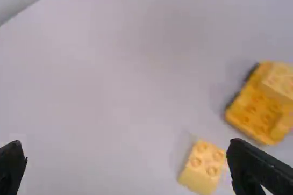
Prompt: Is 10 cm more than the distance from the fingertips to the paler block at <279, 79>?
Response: no

